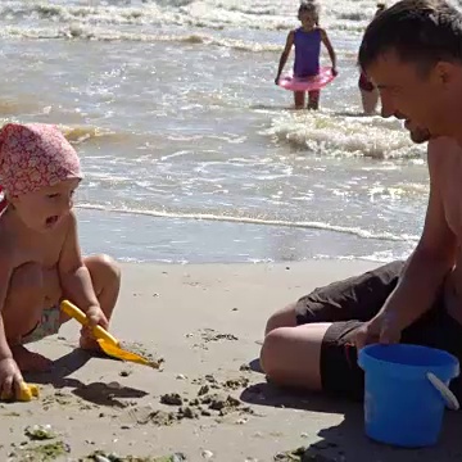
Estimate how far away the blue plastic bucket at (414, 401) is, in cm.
332.2
